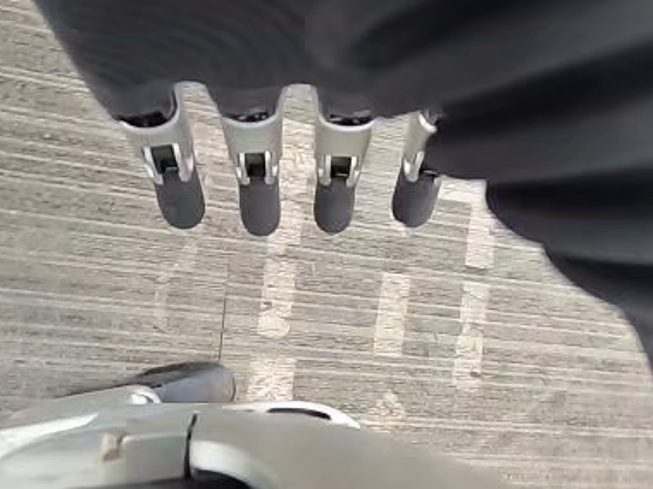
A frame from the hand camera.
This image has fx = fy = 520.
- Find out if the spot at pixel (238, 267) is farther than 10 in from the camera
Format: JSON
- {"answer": true}
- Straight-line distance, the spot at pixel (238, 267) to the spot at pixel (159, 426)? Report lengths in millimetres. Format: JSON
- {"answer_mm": 521}
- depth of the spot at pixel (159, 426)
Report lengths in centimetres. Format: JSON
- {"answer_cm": 10.5}
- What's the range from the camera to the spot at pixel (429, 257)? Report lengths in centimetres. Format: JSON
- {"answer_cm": 69.9}
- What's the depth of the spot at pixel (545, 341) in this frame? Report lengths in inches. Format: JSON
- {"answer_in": 30.0}
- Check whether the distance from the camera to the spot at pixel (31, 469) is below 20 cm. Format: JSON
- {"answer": true}
